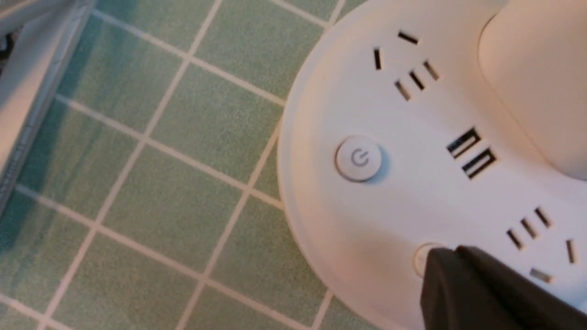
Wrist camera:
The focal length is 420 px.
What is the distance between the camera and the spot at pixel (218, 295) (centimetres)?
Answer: ~16.2 cm
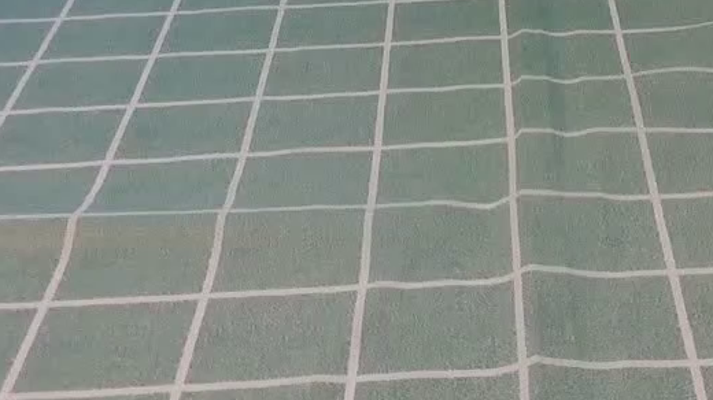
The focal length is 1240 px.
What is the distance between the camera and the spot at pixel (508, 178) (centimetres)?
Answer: ~38.6 cm
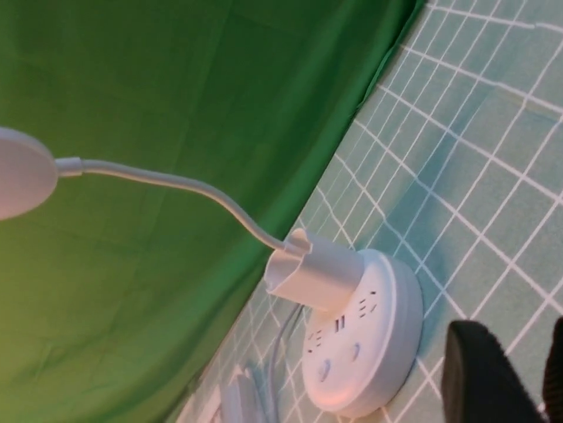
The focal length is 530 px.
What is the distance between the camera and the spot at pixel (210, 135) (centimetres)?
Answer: ~64.1 cm
